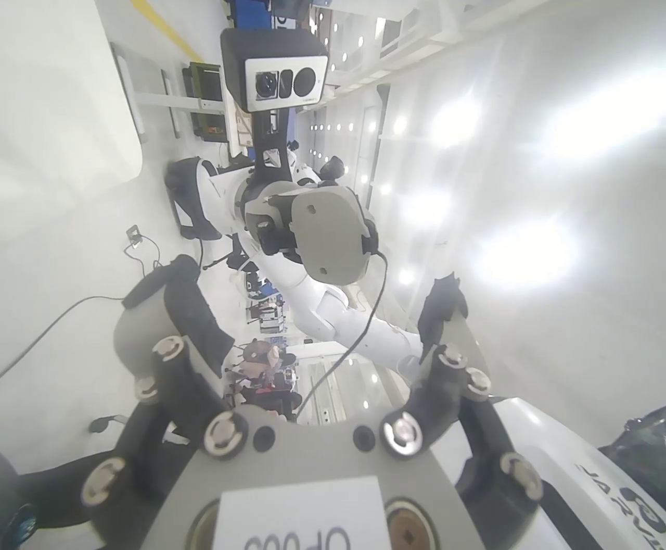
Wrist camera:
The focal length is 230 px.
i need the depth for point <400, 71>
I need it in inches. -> About 204.1 inches from the camera.
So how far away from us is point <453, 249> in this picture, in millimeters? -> 4334 millimeters.
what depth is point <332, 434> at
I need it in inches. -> Roughly 2.3 inches from the viewpoint.
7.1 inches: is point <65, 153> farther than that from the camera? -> Yes
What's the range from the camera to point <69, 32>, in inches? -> That's 9.9 inches.
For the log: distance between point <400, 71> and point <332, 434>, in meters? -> Around 7.077 meters.
